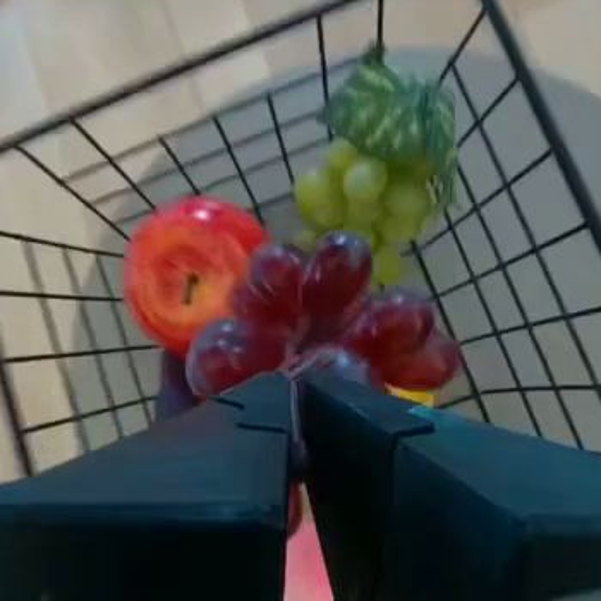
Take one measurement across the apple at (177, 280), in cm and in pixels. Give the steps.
Real size ≈ 7.2 cm
Edges: (150, 335), (218, 200)
Size in the image = √((218 - 150)² + (335 - 200)²) = 151 px
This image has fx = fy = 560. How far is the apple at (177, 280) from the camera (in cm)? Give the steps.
Distance = focal length · real size / size in the image = 560 · 7.2 / 151 = 26.7 cm
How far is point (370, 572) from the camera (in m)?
0.069
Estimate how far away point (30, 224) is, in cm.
35.7
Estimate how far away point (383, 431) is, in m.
0.065
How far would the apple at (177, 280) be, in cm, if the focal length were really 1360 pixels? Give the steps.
Distance = focal length · real size / size in the image = 1360 · 7.2 / 151 = 64.8 cm
